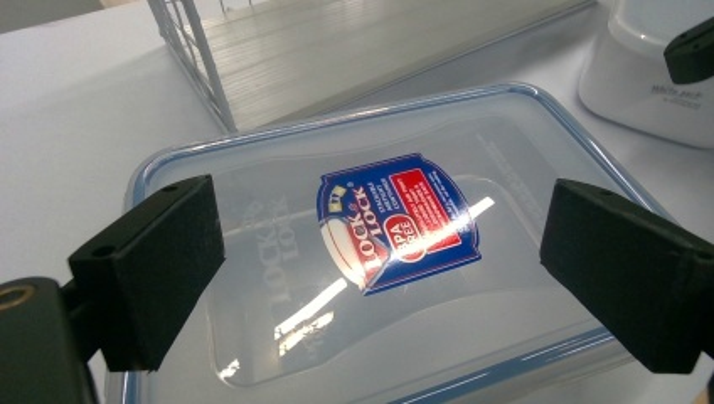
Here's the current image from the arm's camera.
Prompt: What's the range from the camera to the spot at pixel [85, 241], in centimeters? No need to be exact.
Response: 20 centimeters

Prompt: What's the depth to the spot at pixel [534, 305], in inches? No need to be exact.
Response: 7 inches

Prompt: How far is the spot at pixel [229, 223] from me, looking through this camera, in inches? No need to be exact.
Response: 8 inches

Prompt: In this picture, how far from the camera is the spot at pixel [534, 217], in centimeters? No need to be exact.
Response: 22 centimeters

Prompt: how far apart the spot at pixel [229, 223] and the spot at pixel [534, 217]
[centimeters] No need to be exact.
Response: 18 centimeters

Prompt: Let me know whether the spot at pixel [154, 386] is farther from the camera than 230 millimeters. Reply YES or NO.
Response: NO

